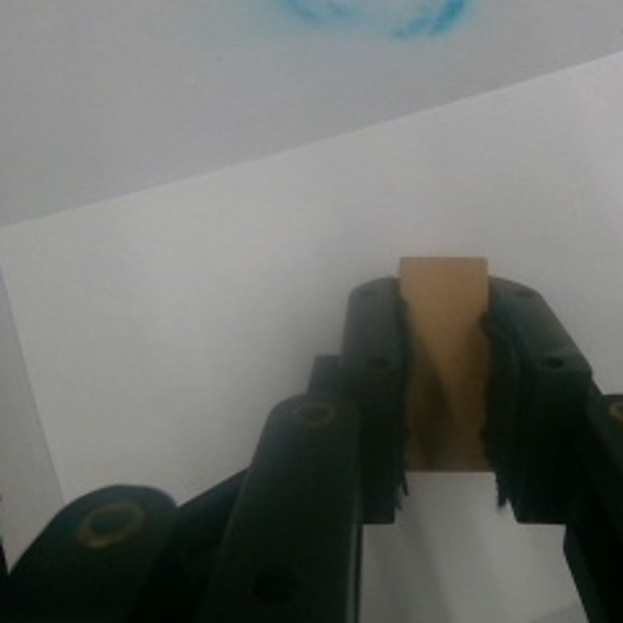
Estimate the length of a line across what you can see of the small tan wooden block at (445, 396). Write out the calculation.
True span ≈ 3.5 cm
Opposite edges: (445, 258), (445, 471)
Span in pixels = 471 - 258 = 213 px
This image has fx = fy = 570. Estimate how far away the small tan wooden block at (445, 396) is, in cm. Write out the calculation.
Depth = focal length × true span / span in pixels = 570 × 3.5 / 213 = 9.4 cm
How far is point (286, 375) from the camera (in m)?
0.112
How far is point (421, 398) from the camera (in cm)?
9.1
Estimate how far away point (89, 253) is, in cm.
11.4
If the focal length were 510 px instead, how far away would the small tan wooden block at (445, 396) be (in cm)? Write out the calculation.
Depth = focal length × true span / span in pixels = 510 × 3.5 / 213 = 8.4 cm
